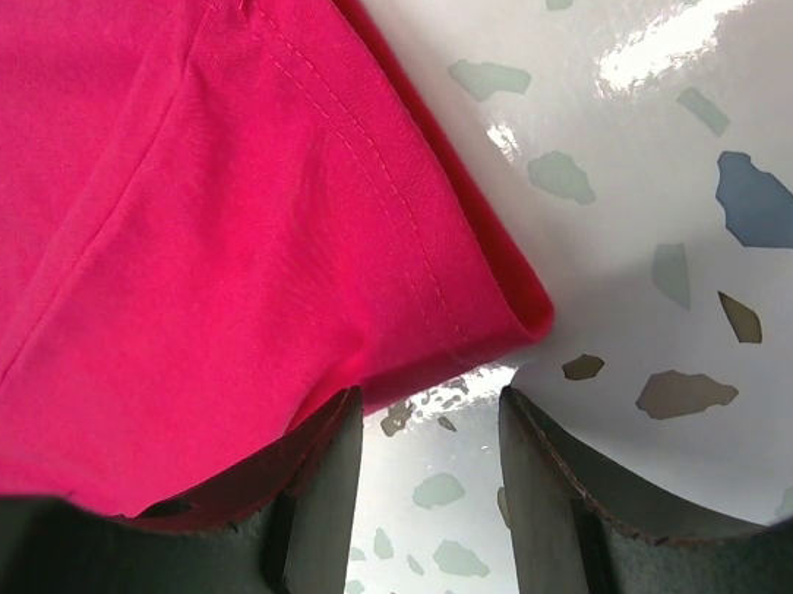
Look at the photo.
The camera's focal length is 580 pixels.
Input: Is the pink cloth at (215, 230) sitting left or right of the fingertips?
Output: left
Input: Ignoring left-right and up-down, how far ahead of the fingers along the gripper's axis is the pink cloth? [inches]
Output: 2.1
